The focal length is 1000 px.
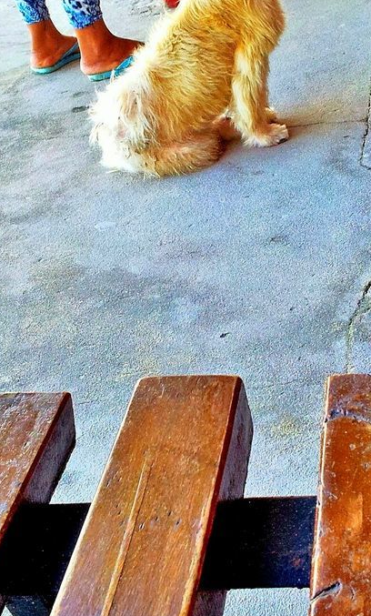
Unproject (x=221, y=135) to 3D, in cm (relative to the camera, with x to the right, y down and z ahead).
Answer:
(14, -65, 376)

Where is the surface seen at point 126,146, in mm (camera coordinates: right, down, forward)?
(-209, -573, 3559)

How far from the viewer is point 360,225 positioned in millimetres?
3034

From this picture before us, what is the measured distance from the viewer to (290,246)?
3.03 meters

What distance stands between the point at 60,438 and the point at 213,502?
281mm

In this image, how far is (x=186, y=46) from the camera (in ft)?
11.4

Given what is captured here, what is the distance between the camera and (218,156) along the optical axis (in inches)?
145

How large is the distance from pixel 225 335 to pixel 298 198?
30.6 inches

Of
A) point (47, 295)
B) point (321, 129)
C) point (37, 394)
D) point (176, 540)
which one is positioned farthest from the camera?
point (321, 129)

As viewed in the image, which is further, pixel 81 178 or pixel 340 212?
pixel 81 178

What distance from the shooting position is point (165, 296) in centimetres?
293

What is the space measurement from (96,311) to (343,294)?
72cm

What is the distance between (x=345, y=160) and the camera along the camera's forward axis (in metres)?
3.42

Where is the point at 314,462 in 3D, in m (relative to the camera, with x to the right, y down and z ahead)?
(0.28, 0.33, 2.18)

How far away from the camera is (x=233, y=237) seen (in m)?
3.15

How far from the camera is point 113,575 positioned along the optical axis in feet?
3.69

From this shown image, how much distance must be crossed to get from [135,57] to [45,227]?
0.71 metres

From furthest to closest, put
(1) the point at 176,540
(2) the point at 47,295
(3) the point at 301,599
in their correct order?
(2) the point at 47,295
(3) the point at 301,599
(1) the point at 176,540

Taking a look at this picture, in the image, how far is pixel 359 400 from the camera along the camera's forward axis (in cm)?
124

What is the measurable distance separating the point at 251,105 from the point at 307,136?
10.3 inches

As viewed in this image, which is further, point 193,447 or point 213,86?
point 213,86

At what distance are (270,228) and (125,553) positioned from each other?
210cm

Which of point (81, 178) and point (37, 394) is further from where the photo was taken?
point (81, 178)
